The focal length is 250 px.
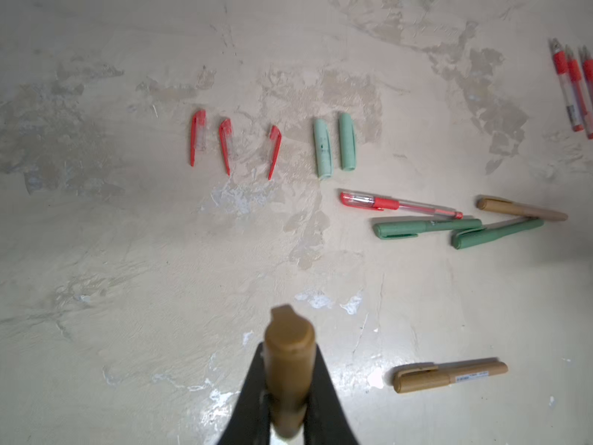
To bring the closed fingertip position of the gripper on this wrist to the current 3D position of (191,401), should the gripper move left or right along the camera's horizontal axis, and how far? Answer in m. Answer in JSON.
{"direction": "left", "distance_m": 0.084}

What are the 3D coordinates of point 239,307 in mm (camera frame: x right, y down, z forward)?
(-52, 71, 227)

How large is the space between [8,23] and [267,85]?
0.754ft

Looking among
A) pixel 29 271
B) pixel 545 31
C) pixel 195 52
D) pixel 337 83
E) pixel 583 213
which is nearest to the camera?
pixel 29 271

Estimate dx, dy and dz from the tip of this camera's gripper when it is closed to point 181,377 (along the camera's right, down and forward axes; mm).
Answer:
(-93, 73, 114)

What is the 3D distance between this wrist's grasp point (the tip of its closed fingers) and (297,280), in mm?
147

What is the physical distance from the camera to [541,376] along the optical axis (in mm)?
302

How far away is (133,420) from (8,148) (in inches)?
9.07

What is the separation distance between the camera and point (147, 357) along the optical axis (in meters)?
0.205

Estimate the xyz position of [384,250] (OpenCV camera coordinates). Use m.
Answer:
(0.093, 0.027, 0.270)

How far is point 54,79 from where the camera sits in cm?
21.0

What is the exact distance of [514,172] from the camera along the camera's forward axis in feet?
1.084

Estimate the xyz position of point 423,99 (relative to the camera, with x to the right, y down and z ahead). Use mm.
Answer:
(156, -142, 307)

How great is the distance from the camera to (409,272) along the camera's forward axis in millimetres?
274

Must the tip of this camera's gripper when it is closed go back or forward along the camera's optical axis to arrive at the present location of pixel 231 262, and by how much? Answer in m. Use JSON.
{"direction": "forward", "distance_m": 0.134}

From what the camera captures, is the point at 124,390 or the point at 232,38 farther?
the point at 232,38

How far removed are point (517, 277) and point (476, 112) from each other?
20.0cm

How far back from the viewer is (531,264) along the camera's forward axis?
318 mm

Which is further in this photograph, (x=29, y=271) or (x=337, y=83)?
(x=337, y=83)

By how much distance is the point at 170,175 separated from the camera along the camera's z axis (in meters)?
0.225

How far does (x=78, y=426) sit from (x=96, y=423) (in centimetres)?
1.1

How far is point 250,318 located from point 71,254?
0.509 ft

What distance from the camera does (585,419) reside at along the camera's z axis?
31.0cm

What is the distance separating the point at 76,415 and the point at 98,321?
0.211 ft

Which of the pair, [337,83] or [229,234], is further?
[337,83]

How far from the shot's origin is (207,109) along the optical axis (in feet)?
0.788

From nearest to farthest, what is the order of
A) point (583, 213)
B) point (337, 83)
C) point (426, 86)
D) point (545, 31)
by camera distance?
1. point (337, 83)
2. point (426, 86)
3. point (583, 213)
4. point (545, 31)
